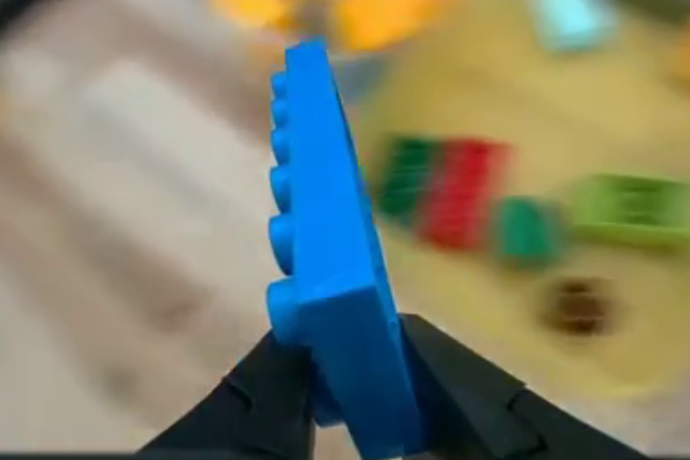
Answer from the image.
- Estimate the width of the red block near <471, 159>: is it below 68 millimetres? Yes or no?
- Yes
- Which side is the red block near <471, 159> on compared to the green block near <634, 210> in the image, right or left?
- Left
